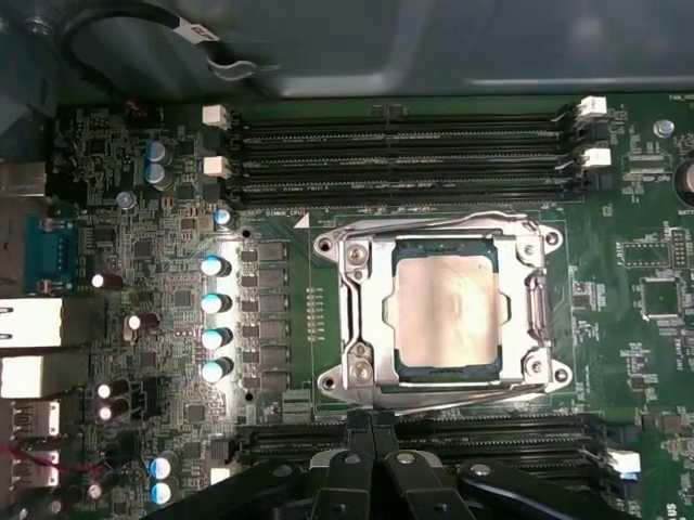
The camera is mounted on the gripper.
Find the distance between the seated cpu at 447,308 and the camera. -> 16.8 centimeters.
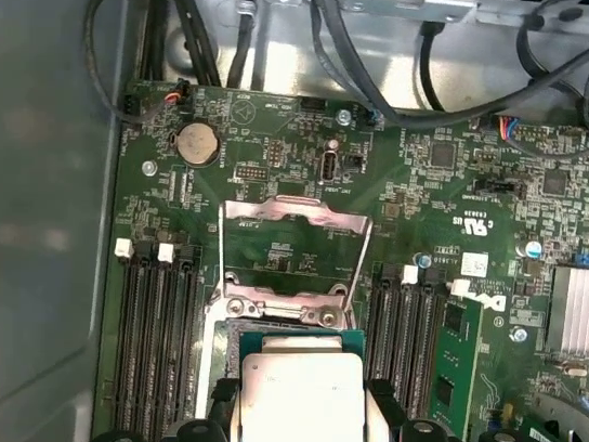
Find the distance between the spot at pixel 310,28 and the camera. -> 23.2 centimeters.
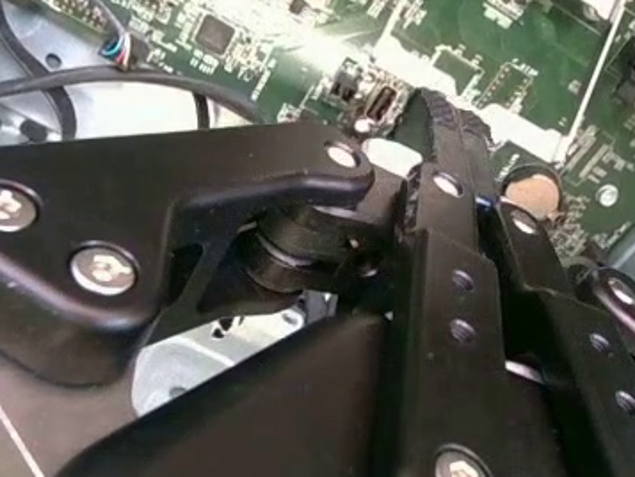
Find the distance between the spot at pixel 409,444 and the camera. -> 6.4 centimeters.
